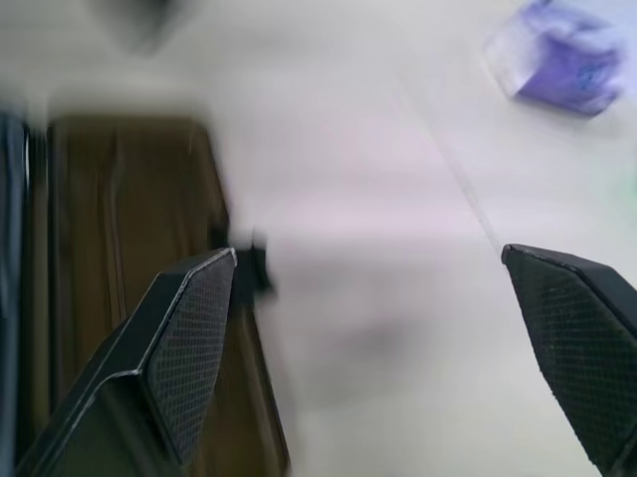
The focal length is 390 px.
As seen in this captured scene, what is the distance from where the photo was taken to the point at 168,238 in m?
0.20

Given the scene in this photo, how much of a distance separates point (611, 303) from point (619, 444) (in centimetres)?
2.2

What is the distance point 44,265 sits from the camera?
6.82 inches

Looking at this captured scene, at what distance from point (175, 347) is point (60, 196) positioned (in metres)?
0.17

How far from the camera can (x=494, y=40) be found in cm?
44.0

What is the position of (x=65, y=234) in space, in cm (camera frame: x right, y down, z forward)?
(-11.7, -0.2, 18.4)

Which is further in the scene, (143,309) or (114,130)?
(114,130)

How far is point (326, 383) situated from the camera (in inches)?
7.36

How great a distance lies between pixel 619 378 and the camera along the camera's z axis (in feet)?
0.20

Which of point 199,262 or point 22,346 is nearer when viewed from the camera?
point 199,262

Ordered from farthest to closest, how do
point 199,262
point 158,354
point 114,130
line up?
point 114,130 > point 199,262 > point 158,354

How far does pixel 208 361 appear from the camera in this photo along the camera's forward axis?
0.08m

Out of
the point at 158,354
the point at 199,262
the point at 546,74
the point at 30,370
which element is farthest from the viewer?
the point at 546,74

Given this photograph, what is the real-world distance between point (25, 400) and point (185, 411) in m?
0.12

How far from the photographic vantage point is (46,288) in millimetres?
169

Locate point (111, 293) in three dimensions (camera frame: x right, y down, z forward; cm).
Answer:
(-9.1, 2.5, 17.6)

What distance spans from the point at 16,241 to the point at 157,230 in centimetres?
5.9

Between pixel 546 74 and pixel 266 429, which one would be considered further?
pixel 546 74

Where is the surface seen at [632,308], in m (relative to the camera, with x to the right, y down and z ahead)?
(0.053, 0.012, 0.064)

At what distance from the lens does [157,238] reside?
0.20 meters

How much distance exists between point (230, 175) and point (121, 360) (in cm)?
18.8

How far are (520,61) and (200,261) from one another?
0.45 meters

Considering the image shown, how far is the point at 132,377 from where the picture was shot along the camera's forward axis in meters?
0.06
